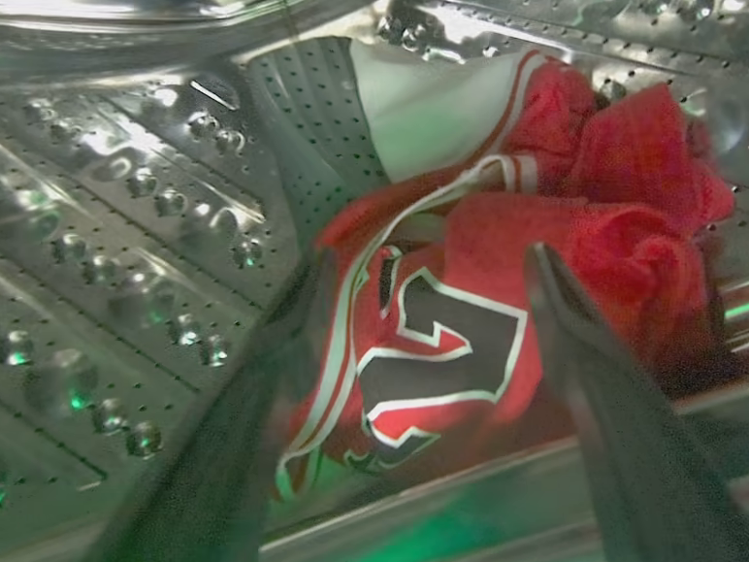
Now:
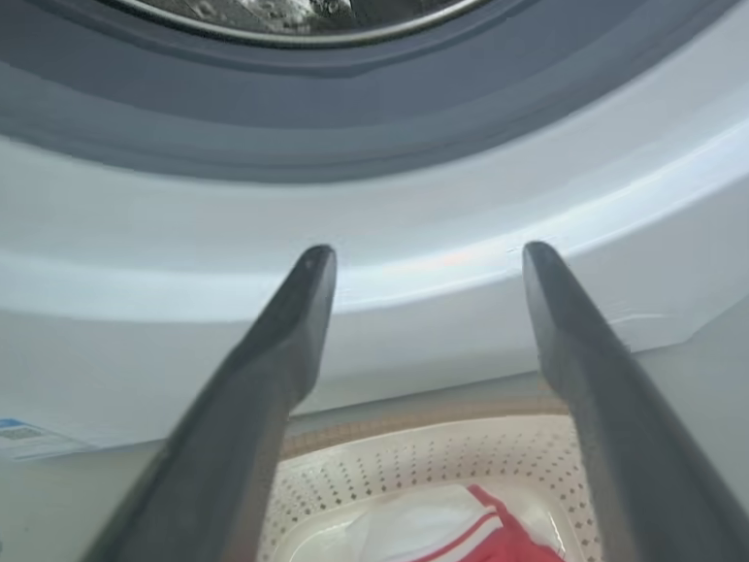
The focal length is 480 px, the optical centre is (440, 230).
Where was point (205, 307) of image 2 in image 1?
out of view
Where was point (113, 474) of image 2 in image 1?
out of view
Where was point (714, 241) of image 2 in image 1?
out of view
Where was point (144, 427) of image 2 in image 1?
out of view
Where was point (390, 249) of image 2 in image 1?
out of view
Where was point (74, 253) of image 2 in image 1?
out of view
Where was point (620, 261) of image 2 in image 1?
out of view
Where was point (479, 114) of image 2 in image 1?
out of view
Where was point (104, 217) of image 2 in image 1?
out of view
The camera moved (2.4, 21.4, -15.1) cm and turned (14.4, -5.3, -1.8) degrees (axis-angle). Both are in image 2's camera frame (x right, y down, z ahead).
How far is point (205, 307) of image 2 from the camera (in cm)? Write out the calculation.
Match in image 1: out of view, so can't triangulate
Depth ≈ 24.5 cm
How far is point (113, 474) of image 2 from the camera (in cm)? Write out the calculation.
Match in image 1: out of view, so can't triangulate
Depth ≈ 41.1 cm
